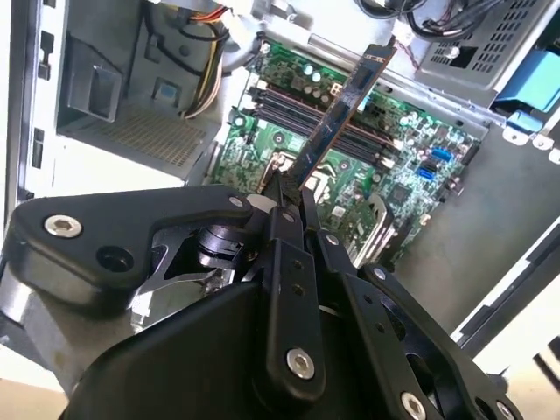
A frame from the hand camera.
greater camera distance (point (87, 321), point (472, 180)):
point (472, 180)
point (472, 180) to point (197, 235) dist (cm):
33.3
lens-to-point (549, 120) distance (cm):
20.6
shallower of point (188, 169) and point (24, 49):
point (24, 49)
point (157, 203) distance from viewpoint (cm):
8.9
